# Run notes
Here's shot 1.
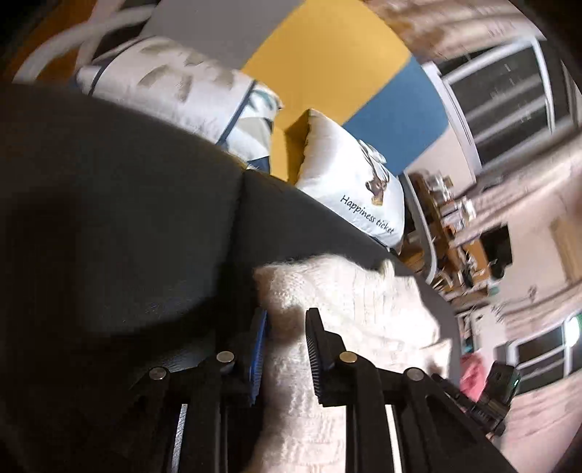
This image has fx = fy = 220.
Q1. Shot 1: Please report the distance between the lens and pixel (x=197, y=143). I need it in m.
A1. 0.184

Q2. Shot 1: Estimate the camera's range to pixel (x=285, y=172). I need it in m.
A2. 0.575

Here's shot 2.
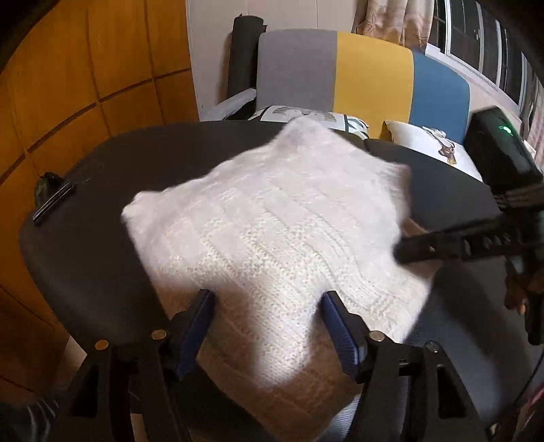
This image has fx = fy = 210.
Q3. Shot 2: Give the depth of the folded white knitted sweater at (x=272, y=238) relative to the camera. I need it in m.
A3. 0.130

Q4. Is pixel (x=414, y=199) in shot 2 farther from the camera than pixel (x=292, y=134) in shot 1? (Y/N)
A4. N

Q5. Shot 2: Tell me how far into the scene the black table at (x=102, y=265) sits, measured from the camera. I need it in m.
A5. 0.205

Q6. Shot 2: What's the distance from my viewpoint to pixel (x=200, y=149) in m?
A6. 0.389

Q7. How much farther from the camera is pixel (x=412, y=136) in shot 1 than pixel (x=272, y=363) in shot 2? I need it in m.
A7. 0.601

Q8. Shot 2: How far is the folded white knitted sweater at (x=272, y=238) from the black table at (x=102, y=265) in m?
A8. 0.228

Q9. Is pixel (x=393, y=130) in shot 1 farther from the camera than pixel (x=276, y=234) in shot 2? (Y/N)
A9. Y

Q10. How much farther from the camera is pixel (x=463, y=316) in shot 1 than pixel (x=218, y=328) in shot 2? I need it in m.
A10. 1.922

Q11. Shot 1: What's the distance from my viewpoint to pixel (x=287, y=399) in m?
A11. 0.106

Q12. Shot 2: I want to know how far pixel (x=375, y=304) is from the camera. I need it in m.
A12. 0.134

